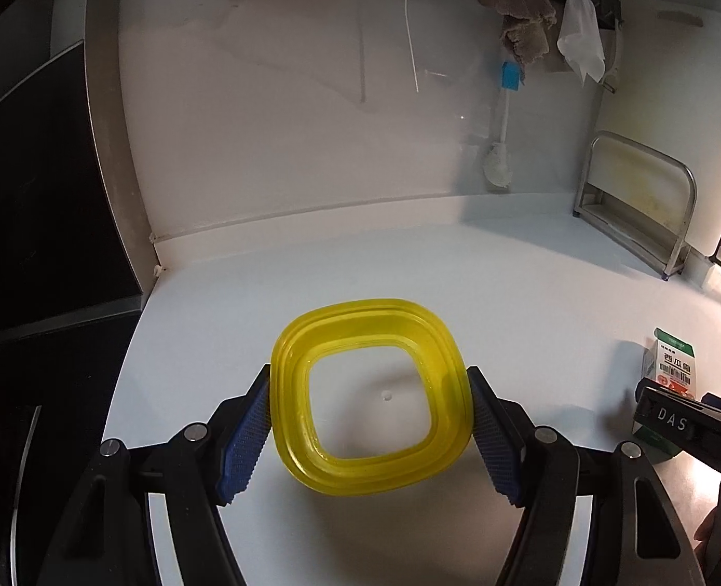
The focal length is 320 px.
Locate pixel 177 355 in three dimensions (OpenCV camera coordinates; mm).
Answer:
(-161, 55, 242)

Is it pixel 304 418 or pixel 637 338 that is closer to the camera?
pixel 304 418

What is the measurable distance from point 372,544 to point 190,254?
366mm

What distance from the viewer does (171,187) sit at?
31.5cm

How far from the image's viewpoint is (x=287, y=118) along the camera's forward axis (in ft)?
1.01

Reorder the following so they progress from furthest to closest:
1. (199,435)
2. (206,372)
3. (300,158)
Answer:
(300,158) > (206,372) > (199,435)

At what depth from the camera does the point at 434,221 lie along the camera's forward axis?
423mm

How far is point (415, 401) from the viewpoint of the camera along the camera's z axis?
0.675 feet

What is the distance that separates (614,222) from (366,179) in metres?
0.41

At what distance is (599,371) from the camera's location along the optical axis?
8.10 inches

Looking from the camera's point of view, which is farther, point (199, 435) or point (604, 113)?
point (604, 113)

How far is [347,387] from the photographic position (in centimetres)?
21.8

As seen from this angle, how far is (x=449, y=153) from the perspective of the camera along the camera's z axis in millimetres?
377

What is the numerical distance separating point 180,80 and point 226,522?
0.40 meters

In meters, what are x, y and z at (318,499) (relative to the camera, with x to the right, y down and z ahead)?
(-0.024, 0.116, 0.151)

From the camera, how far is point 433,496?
0.492 feet

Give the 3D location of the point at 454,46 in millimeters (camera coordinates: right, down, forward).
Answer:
(112, -300, 290)

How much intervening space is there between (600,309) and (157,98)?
1.754 ft

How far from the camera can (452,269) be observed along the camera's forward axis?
33.7 centimetres

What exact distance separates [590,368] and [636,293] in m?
0.18

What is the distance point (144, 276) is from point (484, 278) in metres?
0.38

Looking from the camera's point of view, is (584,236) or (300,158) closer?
(300,158)

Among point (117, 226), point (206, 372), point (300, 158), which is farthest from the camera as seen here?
point (300, 158)
